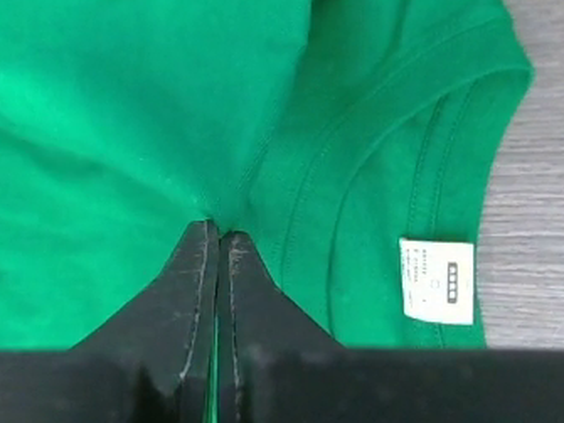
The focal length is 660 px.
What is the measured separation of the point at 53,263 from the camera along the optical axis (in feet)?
1.04

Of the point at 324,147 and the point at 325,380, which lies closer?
the point at 325,380

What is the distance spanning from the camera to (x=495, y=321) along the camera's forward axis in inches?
10.49

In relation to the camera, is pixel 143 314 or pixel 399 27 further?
pixel 399 27

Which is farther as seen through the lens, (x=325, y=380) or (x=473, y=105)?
(x=473, y=105)

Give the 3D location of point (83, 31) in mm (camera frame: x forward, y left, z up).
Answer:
(276, 86, 78)

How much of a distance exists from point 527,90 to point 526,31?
0.88 inches

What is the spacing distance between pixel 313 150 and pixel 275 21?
0.07m

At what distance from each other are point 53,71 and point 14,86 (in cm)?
2.1

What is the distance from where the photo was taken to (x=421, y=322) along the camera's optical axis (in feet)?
0.88

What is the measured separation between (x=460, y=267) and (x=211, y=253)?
15.9 cm

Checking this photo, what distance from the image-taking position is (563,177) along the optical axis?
25.4 centimetres

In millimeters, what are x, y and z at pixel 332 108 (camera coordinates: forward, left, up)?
(268, -20, 42)

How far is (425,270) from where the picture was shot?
26.3 centimetres

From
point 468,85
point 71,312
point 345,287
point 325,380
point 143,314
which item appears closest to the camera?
point 325,380

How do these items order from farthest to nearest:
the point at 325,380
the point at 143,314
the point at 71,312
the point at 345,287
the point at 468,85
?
the point at 71,312 > the point at 345,287 > the point at 468,85 > the point at 143,314 > the point at 325,380

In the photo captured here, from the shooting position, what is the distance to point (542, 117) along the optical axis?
252 mm

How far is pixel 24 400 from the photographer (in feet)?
0.11

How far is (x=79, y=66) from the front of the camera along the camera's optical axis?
26.7cm

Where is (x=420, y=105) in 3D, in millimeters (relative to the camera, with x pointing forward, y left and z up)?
(256, -53, 41)

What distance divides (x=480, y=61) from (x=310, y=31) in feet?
0.22

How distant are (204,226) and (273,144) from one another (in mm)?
137

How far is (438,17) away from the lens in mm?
251
